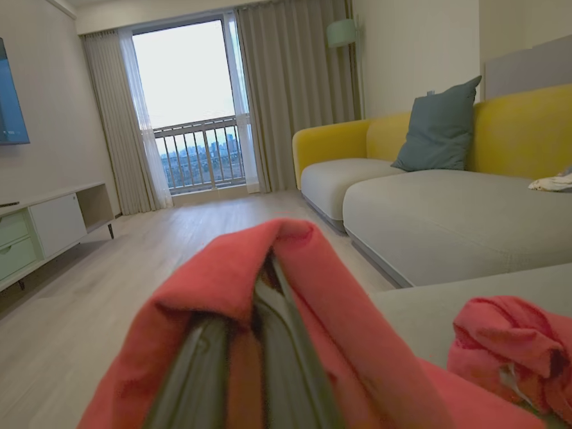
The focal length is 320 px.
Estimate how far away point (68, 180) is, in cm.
275.6
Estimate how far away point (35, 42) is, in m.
2.582
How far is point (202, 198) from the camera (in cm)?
378.7
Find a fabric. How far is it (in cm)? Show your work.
Pixel: (303, 90)
Endpoints: (249, 99), (357, 84)
Apparent span = √((357 − 249)² + (99 − 84)²) = 109 px
Actual span ≈ 119.7 cm
Distance = focal length × actual span / apparent span = 320 × 119.7 / 109 = 351.4 cm
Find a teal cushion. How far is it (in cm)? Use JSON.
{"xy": [440, 134], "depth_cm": 155.4}
